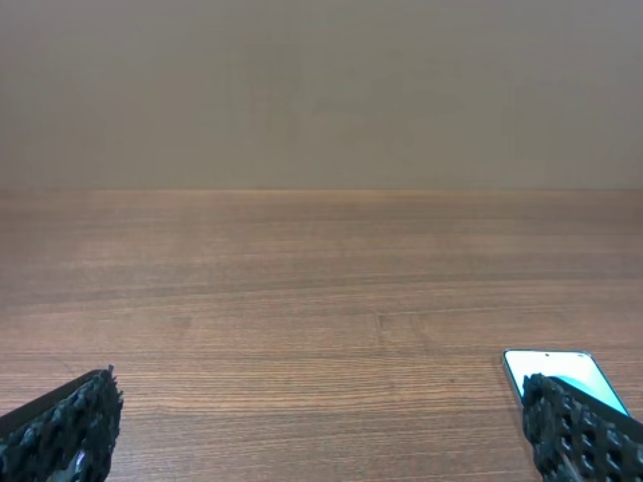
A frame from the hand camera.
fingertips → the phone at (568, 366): 30.4cm
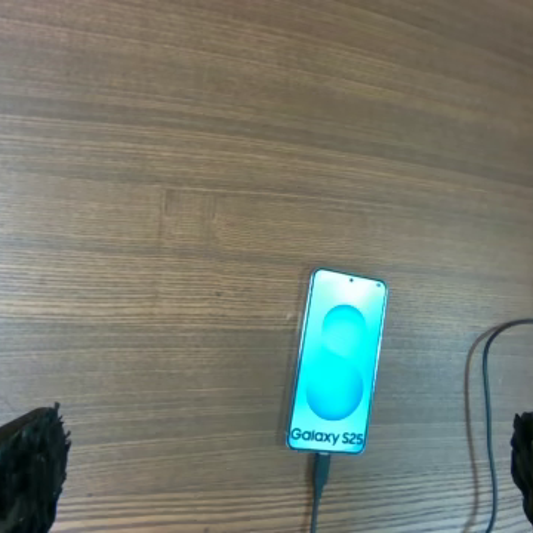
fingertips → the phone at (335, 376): 30.4cm
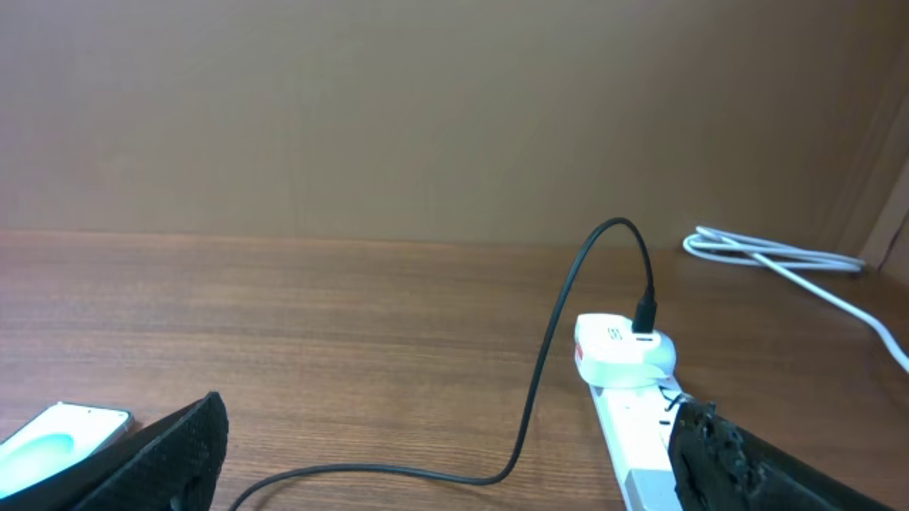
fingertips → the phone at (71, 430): 35.4cm
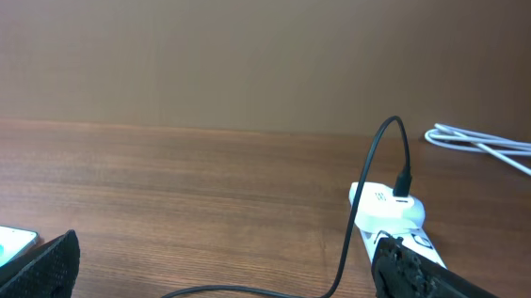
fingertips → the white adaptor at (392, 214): 28.5cm
